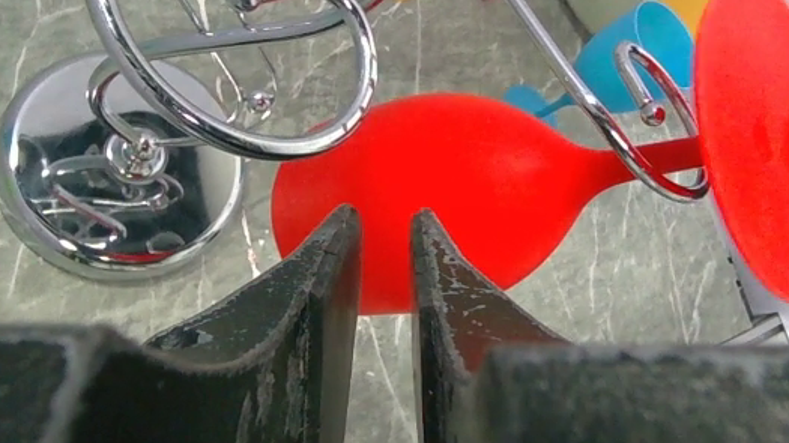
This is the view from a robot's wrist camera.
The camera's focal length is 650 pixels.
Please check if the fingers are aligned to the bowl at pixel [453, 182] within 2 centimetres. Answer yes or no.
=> No.
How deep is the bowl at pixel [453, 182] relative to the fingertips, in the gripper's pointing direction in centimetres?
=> Roughly 3.4 centimetres.
